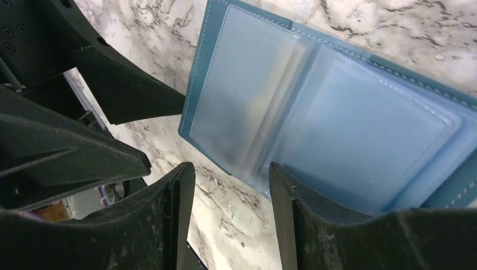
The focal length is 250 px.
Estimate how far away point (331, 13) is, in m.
0.115
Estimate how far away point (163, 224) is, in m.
0.089
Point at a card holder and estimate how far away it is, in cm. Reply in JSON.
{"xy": [293, 104], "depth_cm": 12.9}
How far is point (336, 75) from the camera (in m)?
0.111
